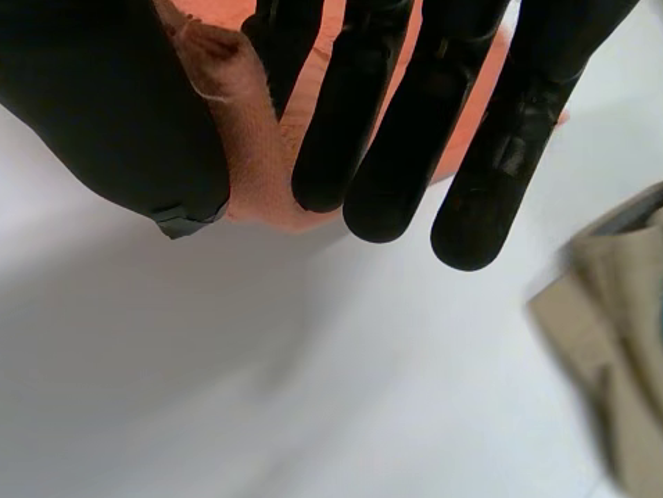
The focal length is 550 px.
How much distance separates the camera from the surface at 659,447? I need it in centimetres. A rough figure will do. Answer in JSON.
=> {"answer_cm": 29}
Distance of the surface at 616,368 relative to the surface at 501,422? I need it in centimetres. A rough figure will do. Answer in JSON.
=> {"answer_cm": 7}
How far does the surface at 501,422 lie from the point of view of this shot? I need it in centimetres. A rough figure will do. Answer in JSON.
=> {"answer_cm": 28}
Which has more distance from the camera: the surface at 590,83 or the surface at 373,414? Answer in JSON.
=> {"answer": "surface at 590,83"}
